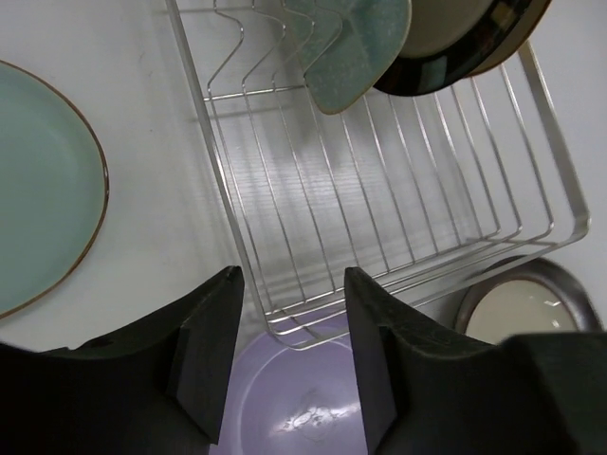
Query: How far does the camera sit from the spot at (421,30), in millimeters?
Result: The spot at (421,30) sits about 309 millimeters away.
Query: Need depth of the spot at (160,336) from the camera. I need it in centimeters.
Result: Maybe 7.8 centimeters.
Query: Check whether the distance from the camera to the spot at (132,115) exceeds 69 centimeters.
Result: nope
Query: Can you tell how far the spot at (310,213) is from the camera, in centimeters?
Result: I'd estimate 35.7 centimeters.
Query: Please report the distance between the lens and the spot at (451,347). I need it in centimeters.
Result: Maybe 6.8 centimeters.
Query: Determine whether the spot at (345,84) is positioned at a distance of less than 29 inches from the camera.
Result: yep
